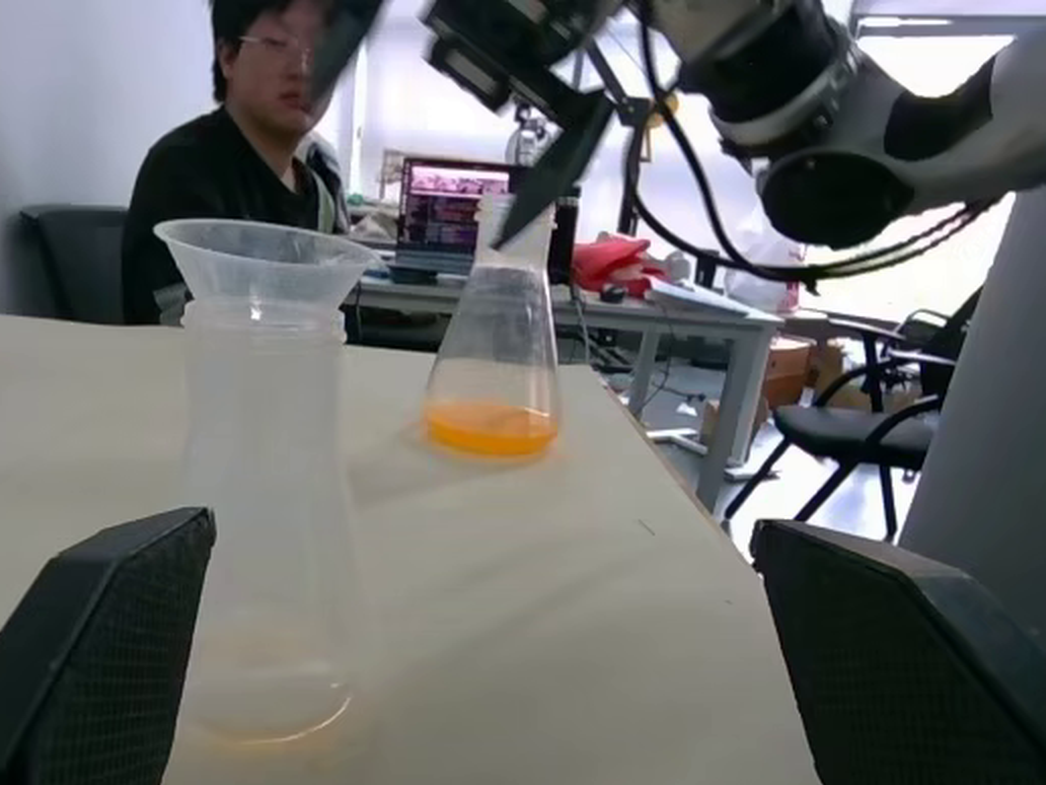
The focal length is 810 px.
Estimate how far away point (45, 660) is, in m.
0.062
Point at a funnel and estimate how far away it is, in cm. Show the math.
Location: (228, 258)
Edges: (175, 258), (363, 269)
Apparent size = sqrt((363 - 175)**2 + (269 - 258)**2) = 188 px
True size ~ 4.6 cm
Distance = focal length * true size / apparent size = 810 * 4.6 / 188 = 19.8 cm
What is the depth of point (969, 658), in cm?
6.4
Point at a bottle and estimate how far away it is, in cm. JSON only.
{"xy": [493, 386], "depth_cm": 50.3}
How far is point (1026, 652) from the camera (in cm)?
6.4
